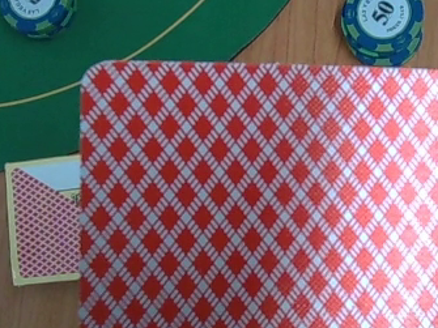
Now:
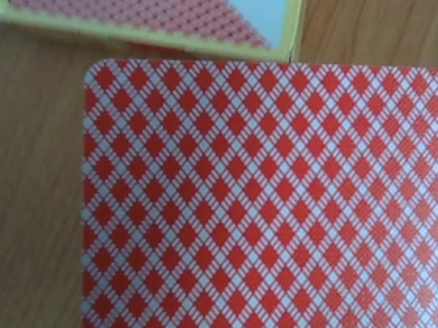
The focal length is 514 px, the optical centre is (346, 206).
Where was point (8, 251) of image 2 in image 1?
out of view
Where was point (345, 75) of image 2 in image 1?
moved
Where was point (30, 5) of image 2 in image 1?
[33, 274]
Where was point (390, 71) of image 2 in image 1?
moved
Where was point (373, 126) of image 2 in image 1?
moved
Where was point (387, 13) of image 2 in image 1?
hidden
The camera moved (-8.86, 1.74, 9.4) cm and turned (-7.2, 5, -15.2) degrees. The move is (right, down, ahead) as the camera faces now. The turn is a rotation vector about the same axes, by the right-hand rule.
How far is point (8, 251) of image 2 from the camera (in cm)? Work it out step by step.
In image 1: out of view, so can't triangulate
Depth by eye ≈ 18.0 cm
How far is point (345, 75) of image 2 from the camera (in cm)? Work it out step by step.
In image 1: it moved, so can't triangulate
Depth by eye ≈ 6.6 cm
